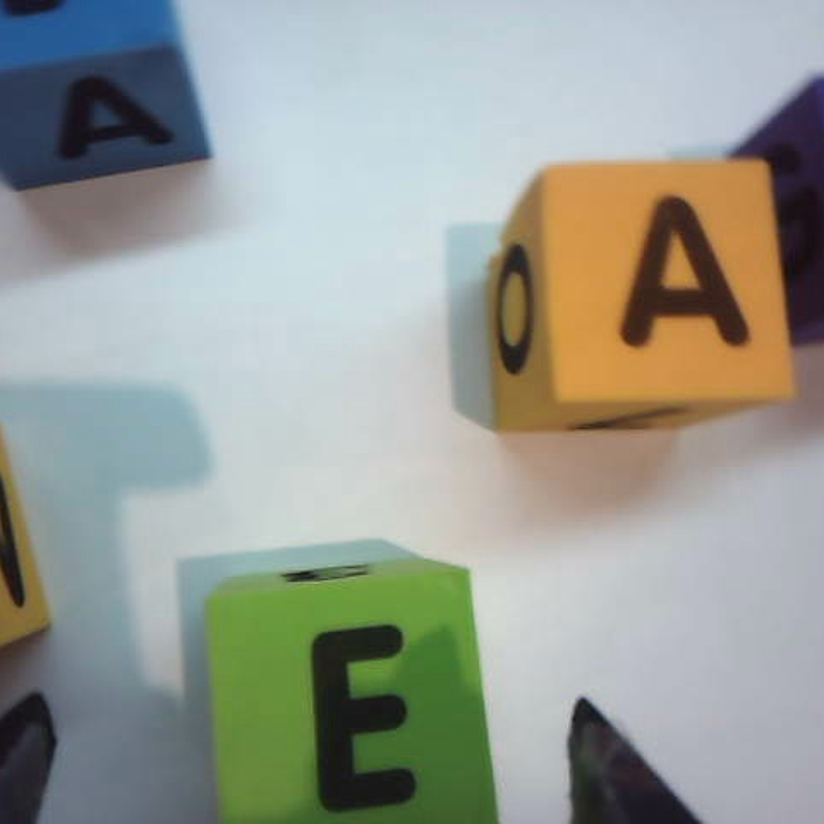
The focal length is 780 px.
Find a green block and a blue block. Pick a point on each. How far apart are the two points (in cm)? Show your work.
Green block: pixel (344, 668), depth: about 14.0 cm
Blue block: pixel (69, 90), depth: about 16.1 cm
Gap in the image plane: about 12.6 cm
Depth gap = 16.1 - 14.0 = 2.1 cm
Distance = sqrt(gap in the image plane^2 + depth gap^2) = sqrt(12.6^2 + 2.1^2) = 12.8 cm
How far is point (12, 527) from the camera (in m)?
0.175
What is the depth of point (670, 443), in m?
0.206
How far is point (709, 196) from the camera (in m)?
0.161
